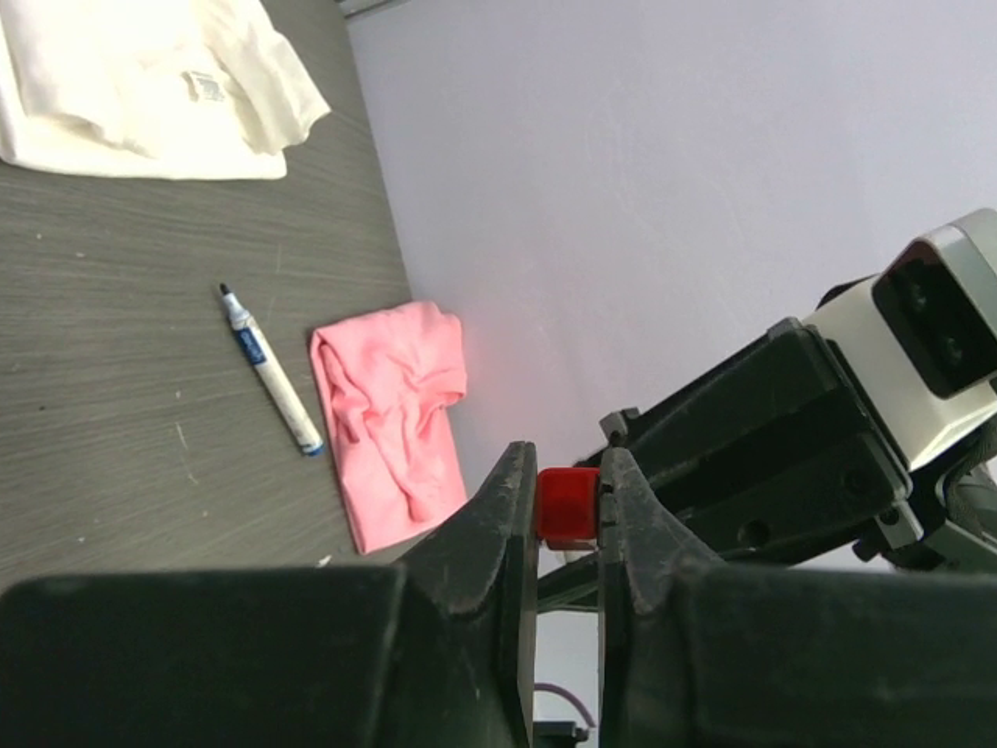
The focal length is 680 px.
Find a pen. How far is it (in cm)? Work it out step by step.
Pixel: (246, 331)
Endpoints: (220, 284), (315, 454)
Apparent size = √((315 − 220)² + (454 − 284)²) = 195 px
Physical size ≈ 13.6 cm
Distance from the camera = focal length × physical size / apparent size = 680 × 13.6 / 195 = 47.4 cm
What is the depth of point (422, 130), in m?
0.779
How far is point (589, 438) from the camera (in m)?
0.776
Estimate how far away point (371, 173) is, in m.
0.726
